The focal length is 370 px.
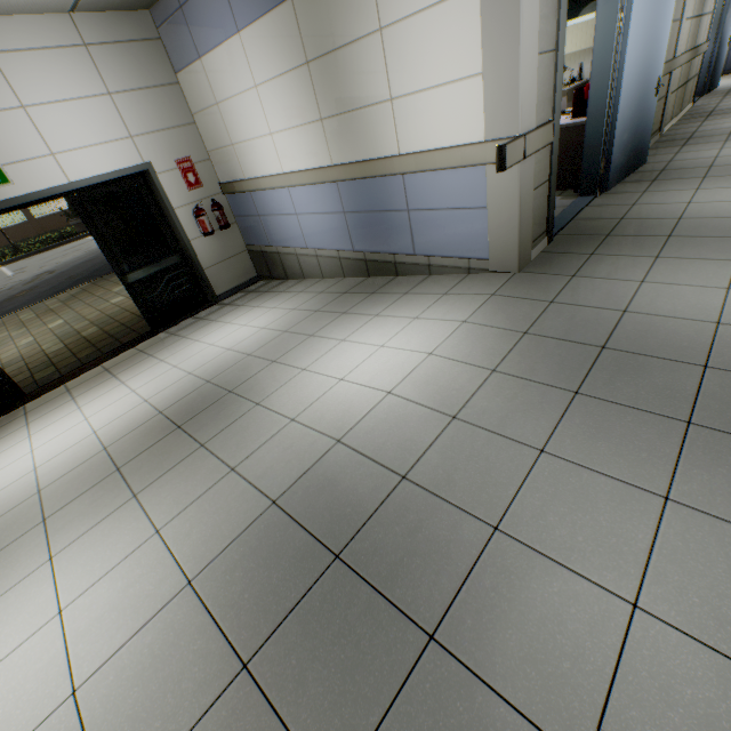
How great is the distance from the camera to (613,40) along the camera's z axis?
12.7 feet

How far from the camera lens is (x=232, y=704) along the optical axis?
129 cm

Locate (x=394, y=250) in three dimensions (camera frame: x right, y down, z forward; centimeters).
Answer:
(35, -139, 442)

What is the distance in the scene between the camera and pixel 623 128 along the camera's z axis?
449 cm

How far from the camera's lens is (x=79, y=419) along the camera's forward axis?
3865mm

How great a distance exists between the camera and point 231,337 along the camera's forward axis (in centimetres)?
461

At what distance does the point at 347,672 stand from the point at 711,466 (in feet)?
5.63

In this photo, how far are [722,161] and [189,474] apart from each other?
7166mm

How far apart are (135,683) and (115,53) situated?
265 inches

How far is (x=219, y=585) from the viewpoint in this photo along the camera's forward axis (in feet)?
5.41

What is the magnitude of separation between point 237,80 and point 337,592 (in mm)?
5652

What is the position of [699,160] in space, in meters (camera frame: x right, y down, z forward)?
(4.61, -2.83, 5.05)

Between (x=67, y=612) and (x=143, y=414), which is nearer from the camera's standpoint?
(x=67, y=612)

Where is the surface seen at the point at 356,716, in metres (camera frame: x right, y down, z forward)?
(-0.03, 1.14, 1.19)

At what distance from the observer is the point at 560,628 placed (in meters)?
1.25

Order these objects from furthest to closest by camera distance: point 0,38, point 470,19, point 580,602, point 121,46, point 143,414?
point 121,46
point 0,38
point 143,414
point 470,19
point 580,602

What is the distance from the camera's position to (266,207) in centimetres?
564

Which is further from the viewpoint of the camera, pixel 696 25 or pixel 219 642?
pixel 696 25

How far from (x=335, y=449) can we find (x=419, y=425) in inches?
20.6

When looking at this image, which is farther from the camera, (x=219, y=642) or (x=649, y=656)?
(x=219, y=642)

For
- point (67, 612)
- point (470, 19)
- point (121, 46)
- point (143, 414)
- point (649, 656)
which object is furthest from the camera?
point (121, 46)

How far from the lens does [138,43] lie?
4922 millimetres

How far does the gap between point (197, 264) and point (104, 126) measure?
2.06 m
